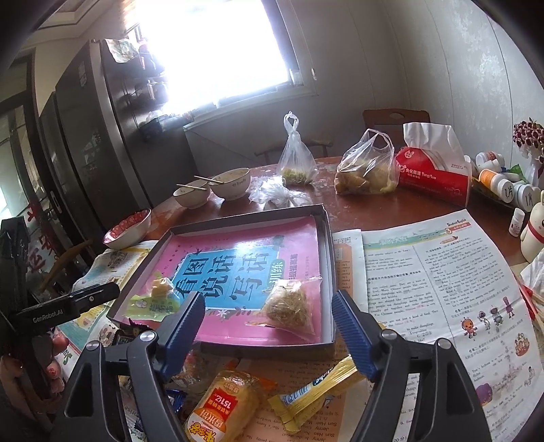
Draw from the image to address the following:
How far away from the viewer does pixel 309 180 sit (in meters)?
0.49

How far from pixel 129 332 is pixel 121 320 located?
0.04m

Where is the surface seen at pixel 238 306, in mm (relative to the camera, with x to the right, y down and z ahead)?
(-36, 81, 234)

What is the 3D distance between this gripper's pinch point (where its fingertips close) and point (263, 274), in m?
0.14

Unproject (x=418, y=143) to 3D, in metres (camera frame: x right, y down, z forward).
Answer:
(0.311, -0.198, 0.323)

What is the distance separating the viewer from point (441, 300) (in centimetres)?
16.8

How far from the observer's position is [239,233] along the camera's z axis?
14.23 inches

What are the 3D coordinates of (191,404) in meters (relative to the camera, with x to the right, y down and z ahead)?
(-0.076, 0.160, 0.143)

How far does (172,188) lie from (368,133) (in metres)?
1.09

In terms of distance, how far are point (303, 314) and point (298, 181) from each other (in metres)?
0.39

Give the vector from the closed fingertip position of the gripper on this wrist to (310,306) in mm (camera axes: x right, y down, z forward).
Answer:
(41, 36, 80)

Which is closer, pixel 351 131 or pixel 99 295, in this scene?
pixel 99 295

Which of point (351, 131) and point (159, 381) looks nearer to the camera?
point (159, 381)

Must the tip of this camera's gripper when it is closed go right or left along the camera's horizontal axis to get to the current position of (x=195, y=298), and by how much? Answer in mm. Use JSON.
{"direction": "left", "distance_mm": 42}

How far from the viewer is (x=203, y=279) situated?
0.29 m

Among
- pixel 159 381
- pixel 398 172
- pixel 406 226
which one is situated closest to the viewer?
pixel 159 381

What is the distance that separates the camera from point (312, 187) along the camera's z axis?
0.48 m

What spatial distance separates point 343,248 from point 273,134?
115.6cm

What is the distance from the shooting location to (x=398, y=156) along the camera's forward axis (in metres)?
0.36

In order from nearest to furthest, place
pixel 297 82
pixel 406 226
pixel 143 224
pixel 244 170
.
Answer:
pixel 406 226, pixel 143 224, pixel 244 170, pixel 297 82

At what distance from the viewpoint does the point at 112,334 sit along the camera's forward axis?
23.5cm

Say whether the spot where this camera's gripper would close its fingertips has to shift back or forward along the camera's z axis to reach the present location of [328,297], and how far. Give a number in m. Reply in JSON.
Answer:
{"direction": "forward", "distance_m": 0.082}

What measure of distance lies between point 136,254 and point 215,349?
37.3 centimetres

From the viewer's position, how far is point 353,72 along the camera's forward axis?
889 mm

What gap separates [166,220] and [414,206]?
619mm

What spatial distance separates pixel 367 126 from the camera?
3.005 ft

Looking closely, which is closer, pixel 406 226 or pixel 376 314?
pixel 376 314
